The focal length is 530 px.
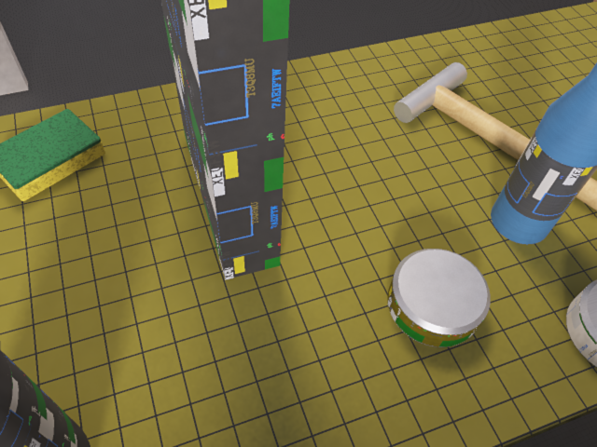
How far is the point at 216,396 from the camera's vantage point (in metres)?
0.434

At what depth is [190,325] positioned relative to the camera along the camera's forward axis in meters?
0.469

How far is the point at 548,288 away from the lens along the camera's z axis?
0.508 metres

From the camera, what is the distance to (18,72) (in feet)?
5.702

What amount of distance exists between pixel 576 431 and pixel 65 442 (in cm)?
122.5

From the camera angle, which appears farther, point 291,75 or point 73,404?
point 291,75

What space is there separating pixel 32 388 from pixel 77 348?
5.75 inches

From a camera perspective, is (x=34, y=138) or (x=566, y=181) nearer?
(x=566, y=181)

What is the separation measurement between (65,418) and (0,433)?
0.104 meters

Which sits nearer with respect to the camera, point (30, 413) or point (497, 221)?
point (30, 413)

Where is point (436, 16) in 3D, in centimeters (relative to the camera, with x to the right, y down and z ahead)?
(56.0, -84.5, 217.5)

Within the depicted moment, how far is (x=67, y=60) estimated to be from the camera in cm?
190.4

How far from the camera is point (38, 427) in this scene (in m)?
0.306

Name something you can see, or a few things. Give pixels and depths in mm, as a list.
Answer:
- hammer [471,117]: 612 mm
- can [437,297]: 457 mm
- sponge [48,154]: 544 mm

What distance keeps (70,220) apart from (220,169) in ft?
0.764

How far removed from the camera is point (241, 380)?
442 mm

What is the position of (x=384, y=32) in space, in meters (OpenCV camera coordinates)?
(0.338, -0.752, 2.095)

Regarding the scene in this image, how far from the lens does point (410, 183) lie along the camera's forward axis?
1.893ft
